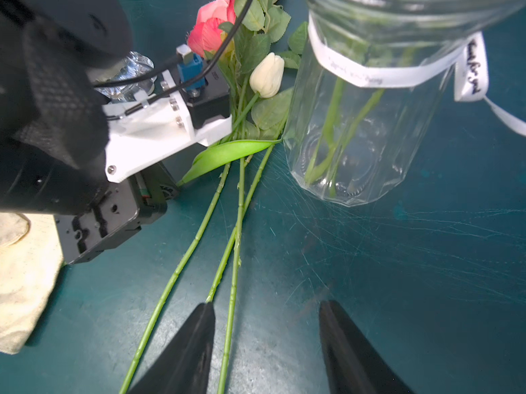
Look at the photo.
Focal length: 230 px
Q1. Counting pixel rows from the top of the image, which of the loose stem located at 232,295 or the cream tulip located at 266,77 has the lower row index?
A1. the cream tulip

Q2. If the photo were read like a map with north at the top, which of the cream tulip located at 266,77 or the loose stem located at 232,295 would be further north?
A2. the cream tulip

